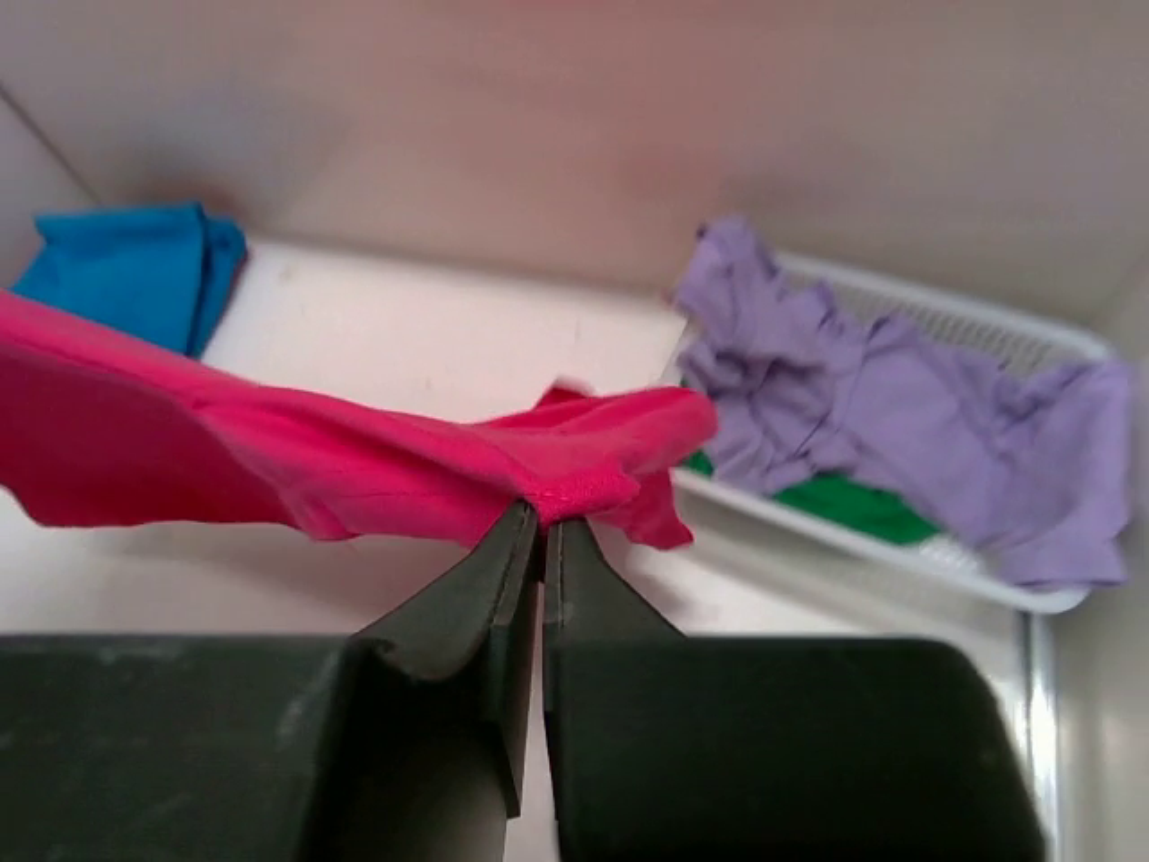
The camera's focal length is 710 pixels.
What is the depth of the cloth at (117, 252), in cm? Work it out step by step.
Physical size ≈ 24.9 cm
Edges: (37, 223), (229, 293)
Size in the image = √((229 − 37)² + (293 − 223)²) = 204 px
Depth = focal length × physical size ÷ size in the image = 710 × 24.9 ÷ 204 = 86.7 cm
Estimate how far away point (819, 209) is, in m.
0.644
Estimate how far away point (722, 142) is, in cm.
61.0
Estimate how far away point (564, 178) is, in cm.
68.3
